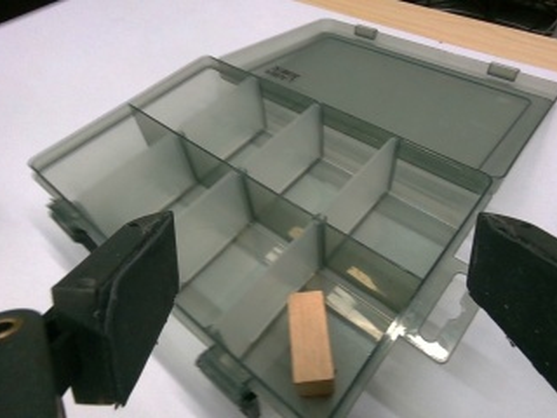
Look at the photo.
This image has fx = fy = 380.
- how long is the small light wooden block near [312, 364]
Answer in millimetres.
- Roughly 39 millimetres.
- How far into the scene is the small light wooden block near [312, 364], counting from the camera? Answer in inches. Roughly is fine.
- Roughly 5 inches.
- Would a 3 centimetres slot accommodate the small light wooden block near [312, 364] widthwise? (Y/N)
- Y.
